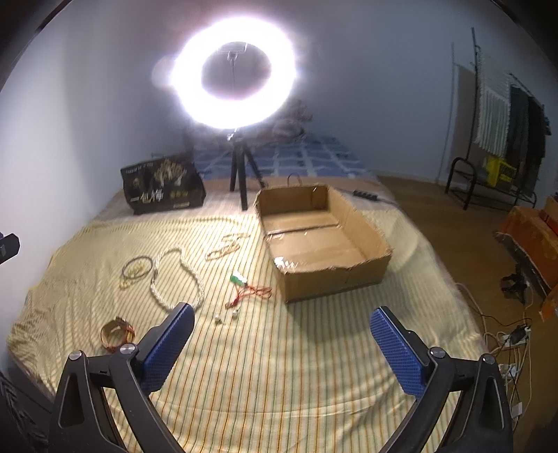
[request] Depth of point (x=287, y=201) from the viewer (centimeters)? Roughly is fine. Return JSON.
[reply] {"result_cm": 48}
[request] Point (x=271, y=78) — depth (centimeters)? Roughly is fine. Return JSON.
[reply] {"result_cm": 38}
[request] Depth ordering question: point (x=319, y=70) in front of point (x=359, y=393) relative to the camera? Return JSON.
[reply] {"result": false}
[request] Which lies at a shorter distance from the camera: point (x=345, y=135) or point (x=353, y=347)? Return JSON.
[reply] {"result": "point (x=353, y=347)"}
